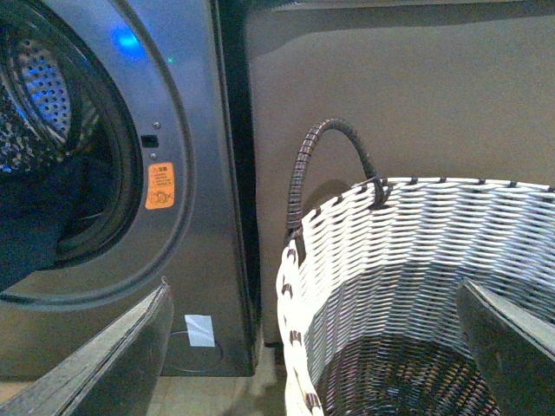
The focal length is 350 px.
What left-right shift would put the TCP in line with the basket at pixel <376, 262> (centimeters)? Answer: 11.1 centimeters to the right, more or less.
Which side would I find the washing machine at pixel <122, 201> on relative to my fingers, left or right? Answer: Left, that's it.
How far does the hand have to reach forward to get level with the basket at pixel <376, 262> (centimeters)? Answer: I'd say 25.8 centimeters.
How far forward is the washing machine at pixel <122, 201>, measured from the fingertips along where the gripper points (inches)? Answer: 12.6 inches along the approach axis.
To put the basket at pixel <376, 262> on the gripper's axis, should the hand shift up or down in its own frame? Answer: Move down.
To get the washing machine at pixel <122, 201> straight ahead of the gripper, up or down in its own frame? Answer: Shift down.
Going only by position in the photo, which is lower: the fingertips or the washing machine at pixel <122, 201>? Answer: The fingertips are lower in the photo.
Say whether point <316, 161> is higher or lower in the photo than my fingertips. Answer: In the photo, point <316, 161> appears higher than the fingertips.
